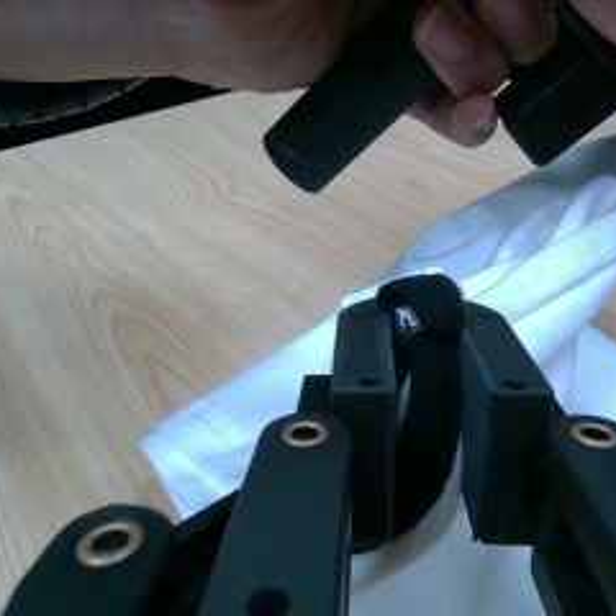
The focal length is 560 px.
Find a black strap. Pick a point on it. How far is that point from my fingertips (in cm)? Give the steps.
Where the fingertips would meet: at (407, 340), depth ≈ 11.2 cm
Black strap: at (422, 299), depth ≈ 10.1 cm
Forward = object depth - fingertip depth = 10.1 - 11.2 = -1.1 cm
Right of the fingertips ≈ 0.2 cm
Down from the fingertips ≈ -0.8 cm
Straight-line distance = sqrt(forward^2 + right^2 + down^2) = sqrt((-1.1)^2 + 0.2^2 + (-0.8)^2) = 1.4 cm
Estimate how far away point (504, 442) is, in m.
0.075
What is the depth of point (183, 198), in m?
0.395
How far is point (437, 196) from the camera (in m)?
0.392
